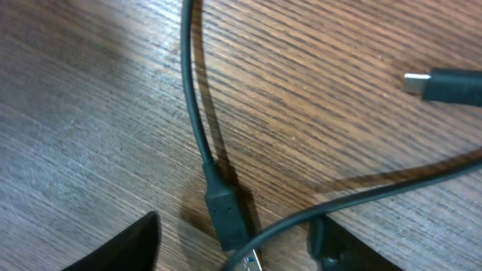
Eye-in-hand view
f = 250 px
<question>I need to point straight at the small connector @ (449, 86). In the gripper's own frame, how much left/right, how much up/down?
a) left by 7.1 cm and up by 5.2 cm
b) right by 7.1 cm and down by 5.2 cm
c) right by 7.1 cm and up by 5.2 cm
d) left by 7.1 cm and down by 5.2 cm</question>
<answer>c</answer>
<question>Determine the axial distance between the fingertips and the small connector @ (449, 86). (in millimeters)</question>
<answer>10 mm.</answer>
